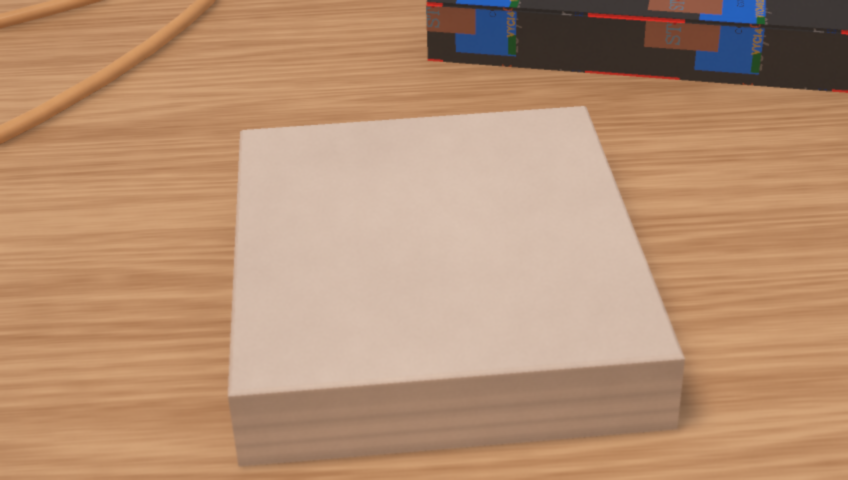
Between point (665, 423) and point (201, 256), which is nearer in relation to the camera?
point (665, 423)

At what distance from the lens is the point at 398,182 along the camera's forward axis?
0.336 metres

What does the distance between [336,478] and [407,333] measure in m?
0.034

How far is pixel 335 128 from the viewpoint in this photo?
14.16 inches

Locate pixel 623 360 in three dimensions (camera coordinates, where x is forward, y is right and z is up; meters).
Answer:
(0.277, 0.042, -0.025)

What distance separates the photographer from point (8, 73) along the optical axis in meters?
0.439

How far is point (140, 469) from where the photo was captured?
0.937 feet

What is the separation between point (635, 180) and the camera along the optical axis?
0.374 meters

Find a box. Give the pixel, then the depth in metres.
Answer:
(440, 290), 0.299 metres

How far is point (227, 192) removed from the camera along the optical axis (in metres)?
0.375

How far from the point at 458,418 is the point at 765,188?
134 millimetres

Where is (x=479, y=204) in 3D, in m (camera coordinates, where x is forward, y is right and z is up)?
(0.327, 0.014, 0.009)

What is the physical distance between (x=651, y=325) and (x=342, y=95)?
166mm

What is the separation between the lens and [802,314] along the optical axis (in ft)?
1.058

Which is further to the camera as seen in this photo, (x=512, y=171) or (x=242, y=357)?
(x=512, y=171)

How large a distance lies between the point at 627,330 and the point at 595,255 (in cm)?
2.8

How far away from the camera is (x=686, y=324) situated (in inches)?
12.63
